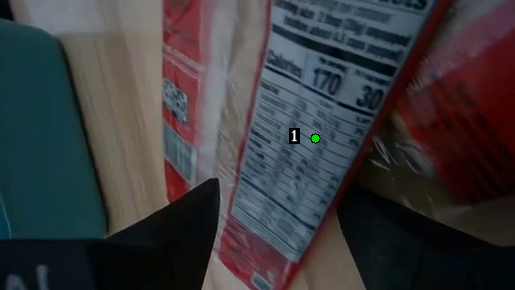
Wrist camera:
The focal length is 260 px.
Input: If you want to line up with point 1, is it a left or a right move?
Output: Right.
